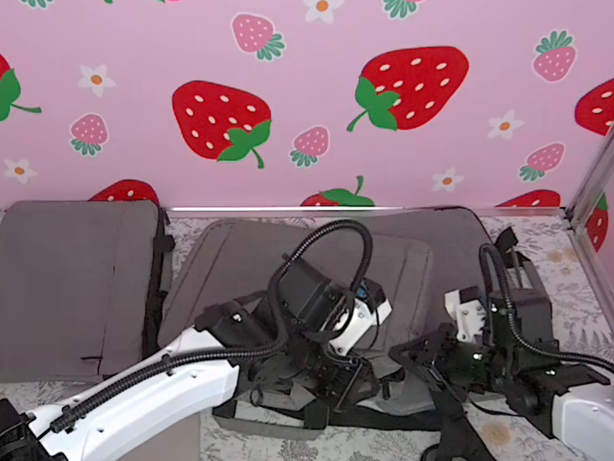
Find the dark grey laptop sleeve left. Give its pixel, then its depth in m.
(57, 271), 1.124 m
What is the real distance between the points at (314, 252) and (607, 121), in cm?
79.4
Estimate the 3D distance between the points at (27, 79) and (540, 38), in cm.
84.2
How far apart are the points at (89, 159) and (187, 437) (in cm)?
56.4
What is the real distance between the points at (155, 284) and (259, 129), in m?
0.338
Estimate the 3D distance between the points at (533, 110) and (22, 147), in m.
0.920
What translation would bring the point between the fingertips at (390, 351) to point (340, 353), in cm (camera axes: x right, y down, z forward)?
-9.4, -1.9, -17.0
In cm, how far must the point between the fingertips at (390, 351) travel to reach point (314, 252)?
30.2
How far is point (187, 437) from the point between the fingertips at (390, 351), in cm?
33.0
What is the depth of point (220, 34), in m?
0.992
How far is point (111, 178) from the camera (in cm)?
121.8
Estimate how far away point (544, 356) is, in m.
0.698
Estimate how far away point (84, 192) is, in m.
1.236
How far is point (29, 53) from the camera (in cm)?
100.9
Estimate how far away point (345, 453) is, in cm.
92.6
